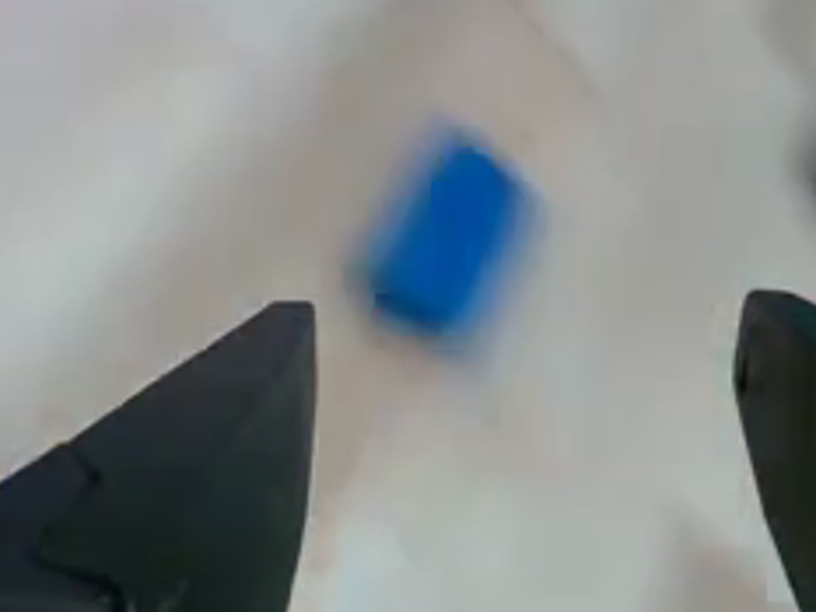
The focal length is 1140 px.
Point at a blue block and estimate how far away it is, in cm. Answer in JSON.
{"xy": [446, 232], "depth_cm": 33.3}
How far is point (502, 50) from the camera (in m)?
0.41
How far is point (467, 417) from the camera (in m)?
0.32
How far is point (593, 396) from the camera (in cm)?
34.8
